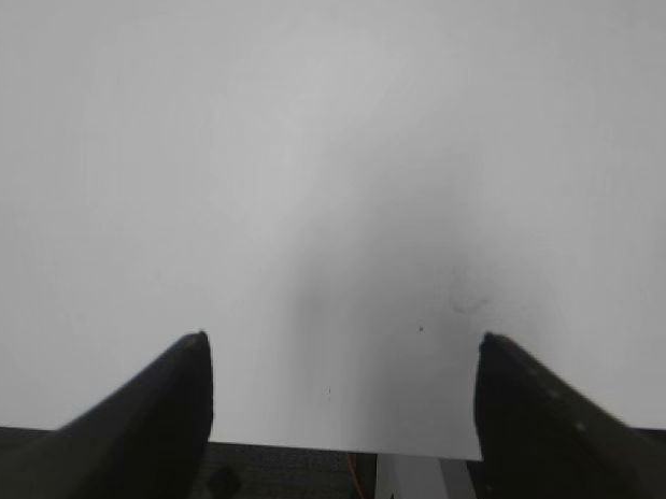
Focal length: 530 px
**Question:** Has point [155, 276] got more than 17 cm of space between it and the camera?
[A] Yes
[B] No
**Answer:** [A]

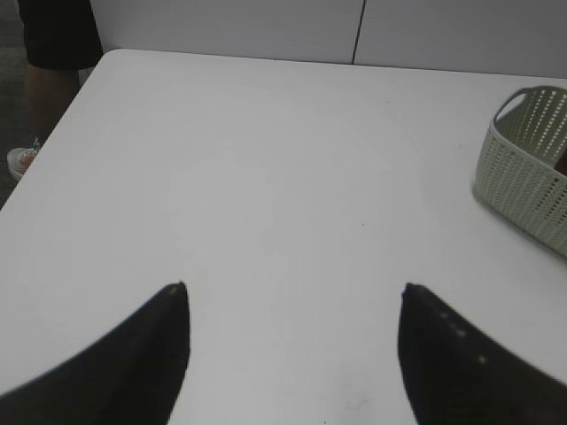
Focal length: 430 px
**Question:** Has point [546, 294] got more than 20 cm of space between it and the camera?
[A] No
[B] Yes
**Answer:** [B]

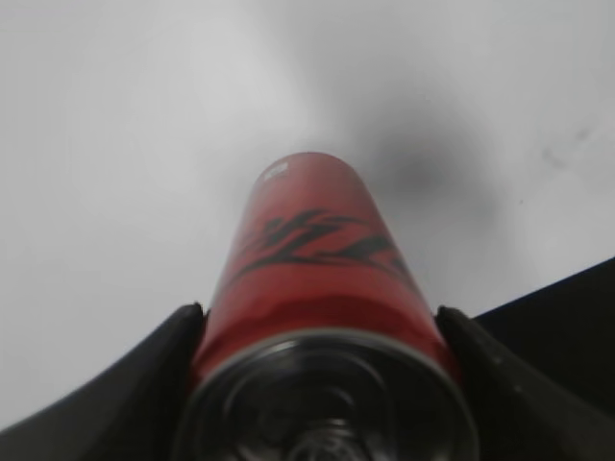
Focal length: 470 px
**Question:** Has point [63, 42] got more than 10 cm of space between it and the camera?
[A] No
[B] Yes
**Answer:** [B]

